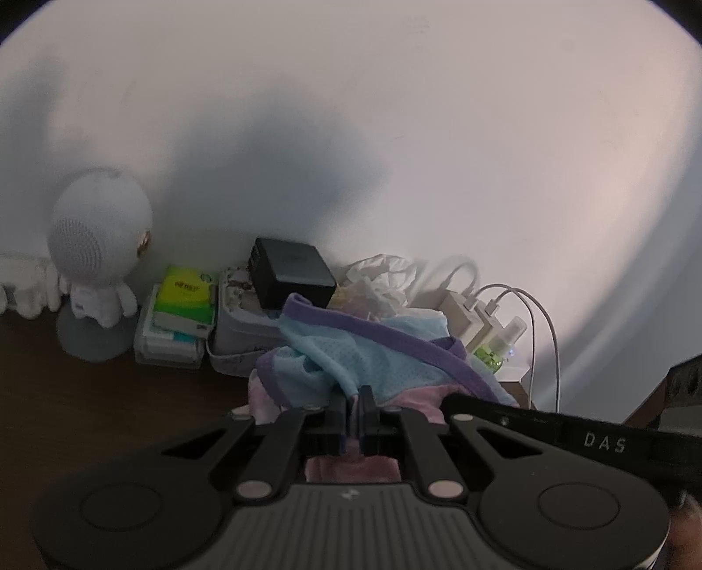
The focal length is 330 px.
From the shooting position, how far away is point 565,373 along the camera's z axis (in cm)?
73.7

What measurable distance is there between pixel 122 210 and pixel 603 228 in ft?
1.944

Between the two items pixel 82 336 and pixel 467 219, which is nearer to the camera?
pixel 82 336

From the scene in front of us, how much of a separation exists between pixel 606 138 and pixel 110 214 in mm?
519

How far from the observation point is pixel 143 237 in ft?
0.620

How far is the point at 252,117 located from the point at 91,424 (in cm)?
24.7

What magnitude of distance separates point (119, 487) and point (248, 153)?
233 mm

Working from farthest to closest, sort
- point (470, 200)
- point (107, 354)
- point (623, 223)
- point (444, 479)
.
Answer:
point (623, 223) → point (470, 200) → point (107, 354) → point (444, 479)

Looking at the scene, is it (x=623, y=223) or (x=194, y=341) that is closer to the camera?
(x=194, y=341)

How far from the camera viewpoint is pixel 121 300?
21.0 cm

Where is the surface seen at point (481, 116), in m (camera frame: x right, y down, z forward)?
(0.116, -0.180, 0.238)

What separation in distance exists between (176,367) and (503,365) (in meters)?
0.409

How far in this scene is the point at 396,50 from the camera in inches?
7.29

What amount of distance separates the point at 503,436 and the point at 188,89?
0.262 m

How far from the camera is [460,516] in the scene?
0.050 meters

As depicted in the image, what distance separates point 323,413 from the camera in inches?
4.21

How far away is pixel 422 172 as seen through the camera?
26.8cm

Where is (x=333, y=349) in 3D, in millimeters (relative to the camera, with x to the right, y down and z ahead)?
(-10, 17, 164)

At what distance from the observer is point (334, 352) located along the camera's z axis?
0.535 ft

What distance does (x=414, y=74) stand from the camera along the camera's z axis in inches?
7.95

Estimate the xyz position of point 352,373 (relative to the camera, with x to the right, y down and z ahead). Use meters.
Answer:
(0.000, 0.028, 0.160)

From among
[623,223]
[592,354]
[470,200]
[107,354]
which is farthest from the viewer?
[592,354]
